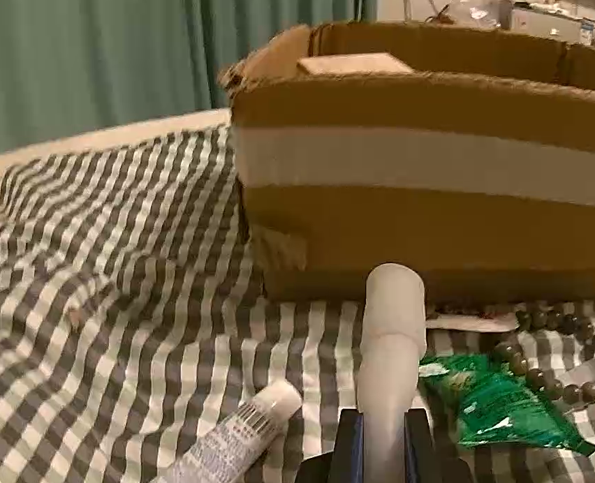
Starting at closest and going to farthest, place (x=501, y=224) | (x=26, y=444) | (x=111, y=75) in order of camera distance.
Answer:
(x=26, y=444), (x=501, y=224), (x=111, y=75)

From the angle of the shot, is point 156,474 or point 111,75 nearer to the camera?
point 156,474

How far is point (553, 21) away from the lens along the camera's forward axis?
1.402 meters

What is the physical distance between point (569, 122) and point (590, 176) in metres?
0.034

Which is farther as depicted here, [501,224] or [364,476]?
[501,224]

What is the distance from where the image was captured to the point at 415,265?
0.228 metres

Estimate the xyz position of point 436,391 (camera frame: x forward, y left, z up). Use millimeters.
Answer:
(205, -71, -77)

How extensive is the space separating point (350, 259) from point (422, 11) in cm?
201.8

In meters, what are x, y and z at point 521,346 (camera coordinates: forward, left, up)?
(0.221, -0.130, -0.059)

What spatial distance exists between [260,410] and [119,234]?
241 millimetres

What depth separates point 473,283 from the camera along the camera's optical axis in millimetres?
234

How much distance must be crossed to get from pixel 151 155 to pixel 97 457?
13.52 inches

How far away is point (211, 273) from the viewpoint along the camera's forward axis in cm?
31.6

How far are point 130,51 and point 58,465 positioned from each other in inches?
66.32

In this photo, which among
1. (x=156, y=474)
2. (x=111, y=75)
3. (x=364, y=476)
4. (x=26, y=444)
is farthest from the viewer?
(x=111, y=75)

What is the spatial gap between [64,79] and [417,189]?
50.49 inches

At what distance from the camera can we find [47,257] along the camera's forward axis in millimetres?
295

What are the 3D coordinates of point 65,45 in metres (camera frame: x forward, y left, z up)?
(1.075, 0.723, 0.615)

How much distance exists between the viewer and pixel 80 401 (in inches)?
8.24

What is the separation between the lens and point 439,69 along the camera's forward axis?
0.371m

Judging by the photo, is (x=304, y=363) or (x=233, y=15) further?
(x=233, y=15)

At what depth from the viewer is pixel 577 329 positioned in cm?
22.2

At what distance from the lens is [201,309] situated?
0.272 meters
